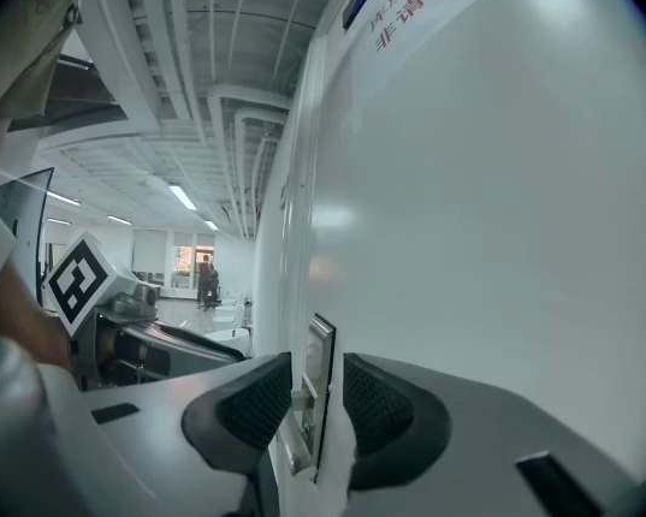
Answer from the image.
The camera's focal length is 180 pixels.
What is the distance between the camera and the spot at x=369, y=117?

The spot at x=369, y=117 lies at roughly 17.7cm from the camera.

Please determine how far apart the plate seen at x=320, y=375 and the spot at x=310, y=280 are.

A string stretched from the plate seen at x=320, y=375 to the spot at x=310, y=280 would measure 15.4cm.

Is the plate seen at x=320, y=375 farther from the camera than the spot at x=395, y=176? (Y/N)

Y

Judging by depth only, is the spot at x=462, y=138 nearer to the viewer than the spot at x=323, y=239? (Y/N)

Y

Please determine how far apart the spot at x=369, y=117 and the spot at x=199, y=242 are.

The straight-line distance between the spot at x=369, y=117 and the spot at x=199, y=242 is 420.0cm.

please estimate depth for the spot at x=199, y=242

Seen from the camera, the spot at x=199, y=242 lies at a depth of 340.9cm.

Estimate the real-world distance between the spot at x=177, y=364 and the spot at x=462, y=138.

The direct distance between the spot at x=177, y=364 and the spot at x=462, y=138 works out to 23.9cm.

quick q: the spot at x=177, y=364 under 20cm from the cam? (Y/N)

Y

